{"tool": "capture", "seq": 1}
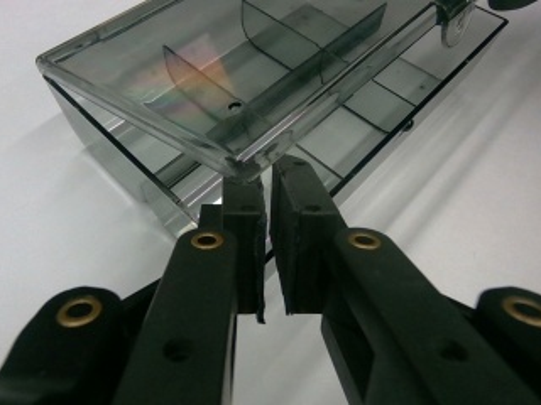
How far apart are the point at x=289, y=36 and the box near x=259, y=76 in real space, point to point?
about 1.6 inches
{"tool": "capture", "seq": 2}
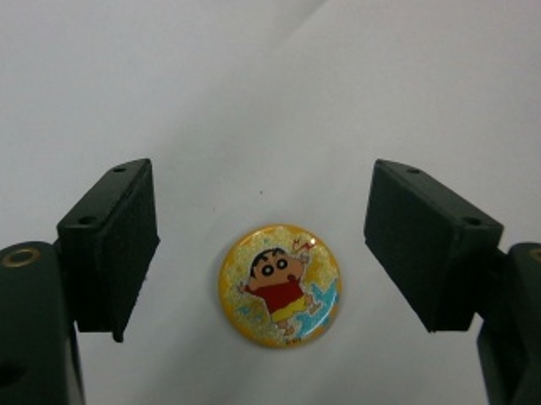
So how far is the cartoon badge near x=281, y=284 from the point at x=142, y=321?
about 2.1 inches
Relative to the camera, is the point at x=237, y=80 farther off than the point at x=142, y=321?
yes
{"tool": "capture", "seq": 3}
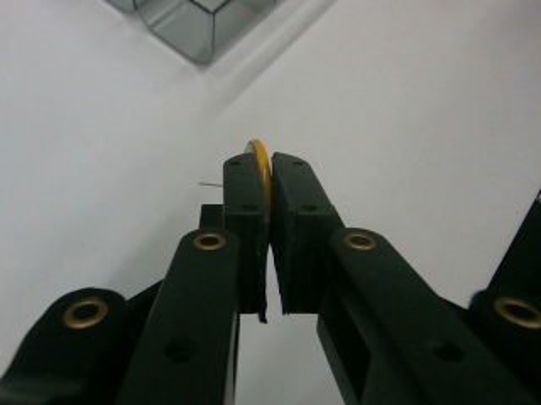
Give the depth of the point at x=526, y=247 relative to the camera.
about 8.2 inches
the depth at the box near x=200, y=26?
about 7.4 inches
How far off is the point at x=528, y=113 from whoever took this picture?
about 9.6 inches
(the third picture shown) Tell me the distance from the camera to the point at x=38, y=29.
about 8.4 inches
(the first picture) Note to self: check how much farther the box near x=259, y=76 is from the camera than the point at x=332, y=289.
about 5.3 inches
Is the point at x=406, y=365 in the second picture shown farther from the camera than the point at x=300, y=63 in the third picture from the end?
no
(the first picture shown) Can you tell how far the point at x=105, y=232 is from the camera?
about 6.3 inches
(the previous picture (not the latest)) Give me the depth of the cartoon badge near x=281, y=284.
about 5.2 inches
